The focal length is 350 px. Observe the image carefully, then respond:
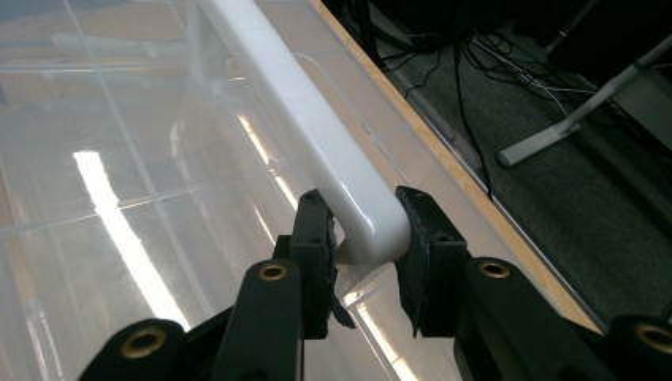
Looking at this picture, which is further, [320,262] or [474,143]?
[474,143]

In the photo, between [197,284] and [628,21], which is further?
[628,21]

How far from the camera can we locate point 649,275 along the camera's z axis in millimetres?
1235

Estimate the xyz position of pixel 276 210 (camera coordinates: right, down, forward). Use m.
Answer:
(-0.055, 0.019, 0.326)

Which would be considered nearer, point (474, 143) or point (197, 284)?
point (197, 284)

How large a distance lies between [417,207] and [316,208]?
0.03m

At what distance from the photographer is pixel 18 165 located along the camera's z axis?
0.29 m

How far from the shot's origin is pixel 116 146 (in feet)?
1.05

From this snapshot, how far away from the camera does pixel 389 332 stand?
0.31m

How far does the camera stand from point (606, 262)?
48.18 inches

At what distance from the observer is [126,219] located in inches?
11.48

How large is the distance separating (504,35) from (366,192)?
2044 mm

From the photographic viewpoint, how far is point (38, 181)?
291 mm

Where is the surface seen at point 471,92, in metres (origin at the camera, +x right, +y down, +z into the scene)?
(0.598, -0.428, 1.507)

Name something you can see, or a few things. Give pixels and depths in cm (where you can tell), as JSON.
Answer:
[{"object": "lid", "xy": [119, 159], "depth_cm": 31.4}, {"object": "white handle", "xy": [317, 135]}]

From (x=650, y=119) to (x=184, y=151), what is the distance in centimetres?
156.6

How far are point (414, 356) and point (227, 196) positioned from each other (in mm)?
222

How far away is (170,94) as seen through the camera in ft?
1.19
